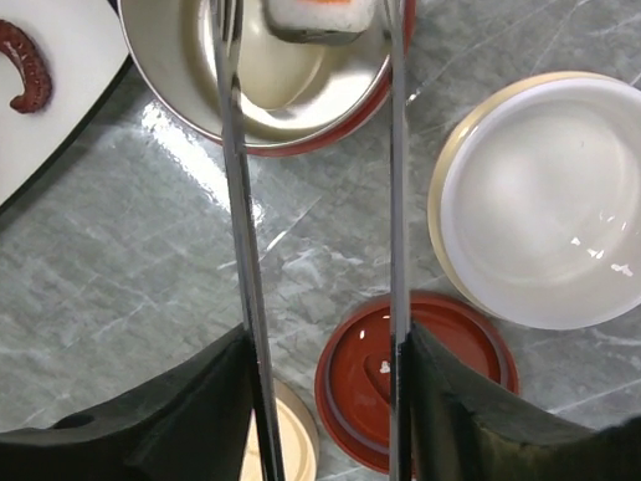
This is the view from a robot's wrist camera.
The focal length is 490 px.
L/R offset to the cream bowl located at (567,193) from the tips? Roughly is fine.

Right 5 inches

How far do I need to slide sideways to line up with the white plate located at (65,11)? Roughly is fine.

Left 6 inches

how far is the white plate located at (65,11) in front of gripper along the direction its pointing
Roughly is fine.

~7 inches

